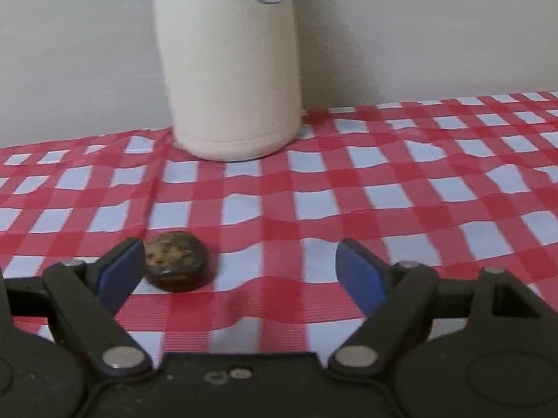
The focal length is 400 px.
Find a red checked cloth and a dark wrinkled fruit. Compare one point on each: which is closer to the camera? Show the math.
Red checked cloth: at (536, 185), depth ≈ 25.9 cm
Dark wrinkled fruit: at (176, 256), depth ≈ 21.8 cm
Compare the depths: 21.8 < 25.9
Closer to the camera: dark wrinkled fruit
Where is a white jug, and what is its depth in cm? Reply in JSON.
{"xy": [223, 3], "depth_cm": 29.4}
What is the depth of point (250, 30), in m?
0.307
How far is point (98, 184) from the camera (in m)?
0.343
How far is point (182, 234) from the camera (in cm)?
23.3
